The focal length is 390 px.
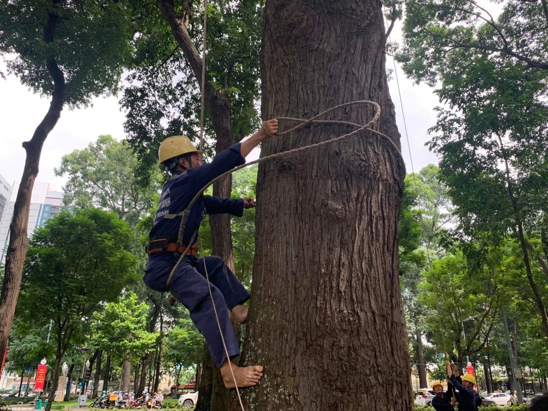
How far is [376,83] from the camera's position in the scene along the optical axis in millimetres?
2277

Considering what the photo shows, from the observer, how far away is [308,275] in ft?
5.91

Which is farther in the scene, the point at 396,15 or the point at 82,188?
the point at 82,188

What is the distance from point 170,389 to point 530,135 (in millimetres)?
45035

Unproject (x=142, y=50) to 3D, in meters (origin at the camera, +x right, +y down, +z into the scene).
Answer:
(-3.20, -3.77, 9.53)

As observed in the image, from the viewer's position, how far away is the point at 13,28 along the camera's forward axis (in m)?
9.99

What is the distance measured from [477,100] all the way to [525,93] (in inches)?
43.7

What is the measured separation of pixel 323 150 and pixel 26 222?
10.0 m

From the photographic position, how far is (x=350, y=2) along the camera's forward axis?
2.35 meters

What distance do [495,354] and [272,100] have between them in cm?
3214

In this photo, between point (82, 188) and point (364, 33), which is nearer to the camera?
point (364, 33)

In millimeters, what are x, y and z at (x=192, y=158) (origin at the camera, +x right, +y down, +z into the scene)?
(-588, -340, 2820)

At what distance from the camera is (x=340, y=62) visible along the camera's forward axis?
7.34 ft

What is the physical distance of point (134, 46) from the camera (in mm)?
11699

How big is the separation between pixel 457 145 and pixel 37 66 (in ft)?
38.3

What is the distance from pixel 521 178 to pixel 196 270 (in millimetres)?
9502

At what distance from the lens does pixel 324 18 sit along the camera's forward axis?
2.34 metres

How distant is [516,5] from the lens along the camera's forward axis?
1090cm

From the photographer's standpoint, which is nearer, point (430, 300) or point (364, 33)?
point (364, 33)

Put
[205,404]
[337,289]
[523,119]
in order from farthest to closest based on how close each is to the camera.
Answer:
[523,119]
[205,404]
[337,289]

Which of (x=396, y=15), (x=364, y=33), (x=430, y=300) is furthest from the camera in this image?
(x=430, y=300)

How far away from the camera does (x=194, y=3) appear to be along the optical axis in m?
8.22

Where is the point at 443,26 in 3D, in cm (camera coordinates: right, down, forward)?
(531, -560, 1213)
